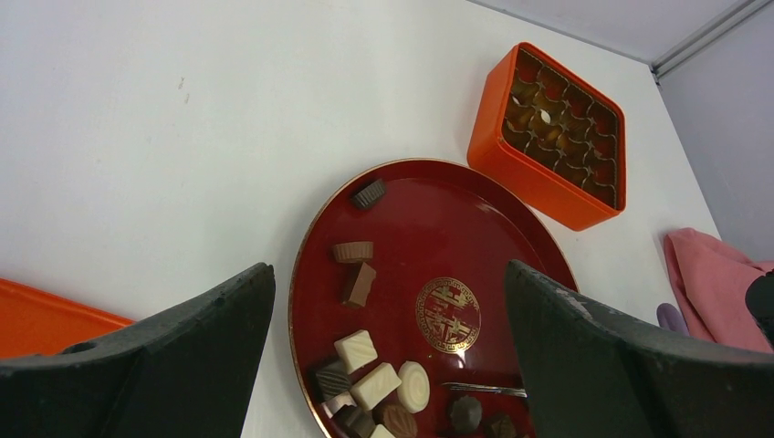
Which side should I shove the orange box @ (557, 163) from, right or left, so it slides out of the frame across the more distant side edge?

right

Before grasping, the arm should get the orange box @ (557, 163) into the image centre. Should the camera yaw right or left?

right

